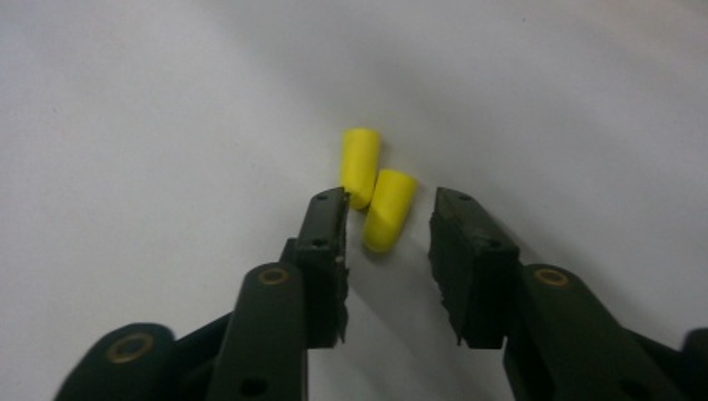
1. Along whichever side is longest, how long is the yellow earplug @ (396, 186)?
The span of the yellow earplug @ (396, 186) along its longest direction is 2.5 cm.
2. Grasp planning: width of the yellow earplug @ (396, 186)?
The real width of the yellow earplug @ (396, 186) is roughly 1.0 cm.
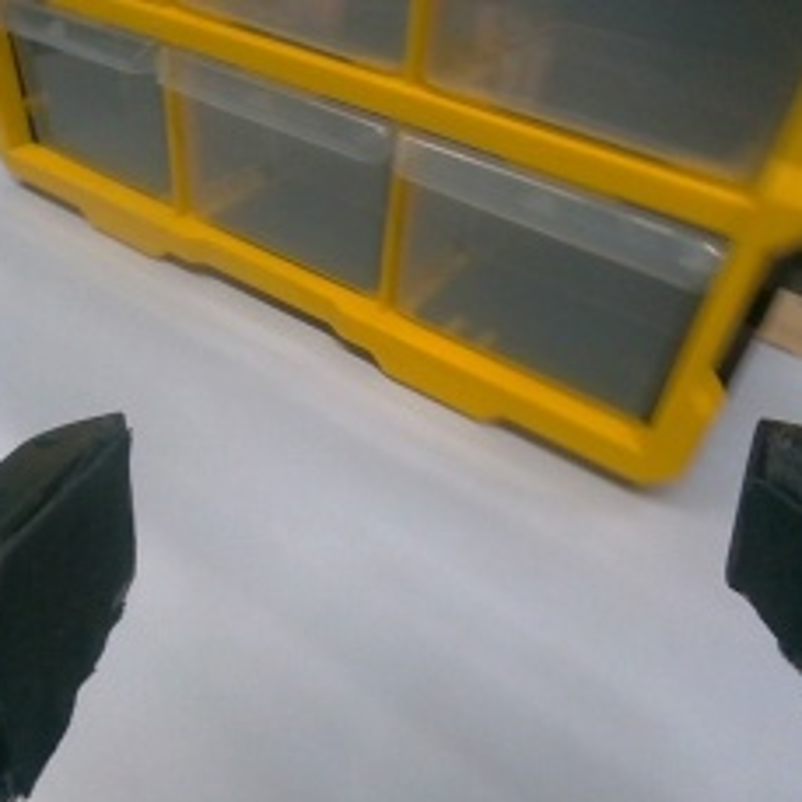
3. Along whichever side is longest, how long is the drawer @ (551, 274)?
The span of the drawer @ (551, 274) along its longest direction is 11.0 cm.
